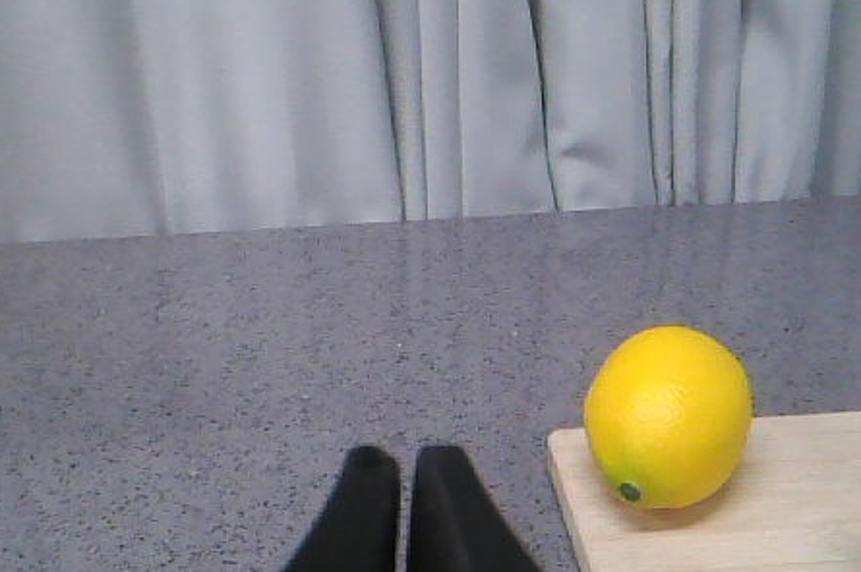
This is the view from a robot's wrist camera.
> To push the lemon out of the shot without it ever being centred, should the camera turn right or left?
left
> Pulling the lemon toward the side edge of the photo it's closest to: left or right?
right
